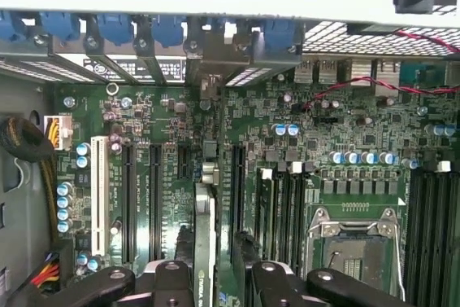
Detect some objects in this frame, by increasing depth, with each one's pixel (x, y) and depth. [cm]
blue plastic clip: [117, 28]; 11.5 cm
blue plastic clip: [66, 26]; 11.5 cm
blue plastic clip: [167, 30]; 11.8 cm
blue plastic clip: [278, 34]; 11.9 cm
white expansion slot: [100, 236]; 23.0 cm
blue capacitor: [64, 188]; 23.1 cm
blue capacitor: [62, 214]; 23.2 cm
blue capacitor: [292, 129]; 23.6 cm
black memory slot: [238, 153]; 23.8 cm
black memory slot: [184, 151]; 23.8 cm
blue capacitor: [93, 263]; 23.9 cm
black memory slot: [128, 194]; 24.0 cm
black memory slot: [155, 186]; 24.1 cm
blue capacitor: [449, 130]; 24.5 cm
black memory slot: [297, 234]; 24.8 cm

